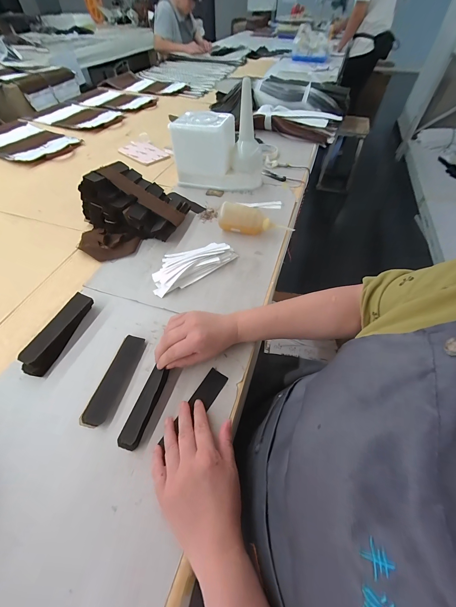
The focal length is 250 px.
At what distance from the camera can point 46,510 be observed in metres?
0.296

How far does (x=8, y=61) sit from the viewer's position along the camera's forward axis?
1757 millimetres

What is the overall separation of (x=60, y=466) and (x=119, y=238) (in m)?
0.441

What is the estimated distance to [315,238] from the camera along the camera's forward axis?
78.01 inches

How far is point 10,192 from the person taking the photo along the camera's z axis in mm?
716

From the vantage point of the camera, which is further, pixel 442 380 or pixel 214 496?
pixel 214 496

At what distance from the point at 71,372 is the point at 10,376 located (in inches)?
3.76

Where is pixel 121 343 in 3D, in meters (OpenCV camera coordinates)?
(-0.183, 0.069, 0.427)

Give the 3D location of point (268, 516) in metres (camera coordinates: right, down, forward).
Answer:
(0.042, 0.224, 0.261)

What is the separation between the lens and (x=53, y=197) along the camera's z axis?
70.5 centimetres

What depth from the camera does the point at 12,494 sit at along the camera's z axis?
12.07 inches

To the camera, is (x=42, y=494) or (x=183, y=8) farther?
(x=183, y=8)

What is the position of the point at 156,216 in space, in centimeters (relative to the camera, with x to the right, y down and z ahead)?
(-17.0, -20.5, 58.6)

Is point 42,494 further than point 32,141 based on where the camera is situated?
No

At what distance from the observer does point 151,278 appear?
51.7 cm

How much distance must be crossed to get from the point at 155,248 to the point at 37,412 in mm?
375

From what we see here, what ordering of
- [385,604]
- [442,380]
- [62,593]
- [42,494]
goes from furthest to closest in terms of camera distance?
[42,494] > [62,593] > [442,380] > [385,604]

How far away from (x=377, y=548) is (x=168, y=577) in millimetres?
234

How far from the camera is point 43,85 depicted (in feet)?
5.171

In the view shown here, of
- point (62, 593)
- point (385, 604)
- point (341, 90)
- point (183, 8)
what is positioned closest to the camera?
point (385, 604)

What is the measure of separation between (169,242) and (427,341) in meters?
0.522

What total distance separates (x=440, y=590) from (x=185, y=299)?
16.90 inches

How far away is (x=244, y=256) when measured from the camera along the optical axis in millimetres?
560
